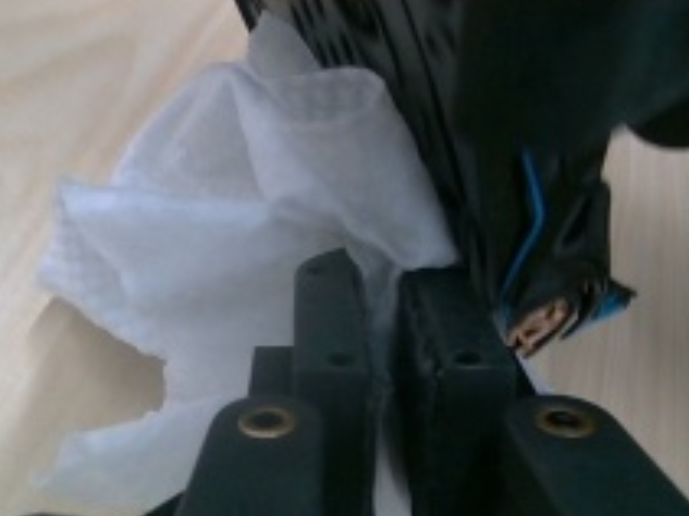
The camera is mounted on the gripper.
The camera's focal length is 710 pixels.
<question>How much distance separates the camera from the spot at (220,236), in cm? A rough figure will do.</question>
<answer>About 10 centimetres.</answer>
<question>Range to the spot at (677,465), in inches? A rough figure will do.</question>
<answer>About 9 inches.</answer>
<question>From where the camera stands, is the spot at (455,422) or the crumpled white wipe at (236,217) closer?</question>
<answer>The spot at (455,422).</answer>
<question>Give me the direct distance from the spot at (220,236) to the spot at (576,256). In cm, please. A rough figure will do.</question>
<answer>About 5 centimetres.</answer>
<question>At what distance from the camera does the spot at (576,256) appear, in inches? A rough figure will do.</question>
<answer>About 4 inches.</answer>
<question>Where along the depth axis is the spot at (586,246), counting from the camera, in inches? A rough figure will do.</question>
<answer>About 4 inches.</answer>
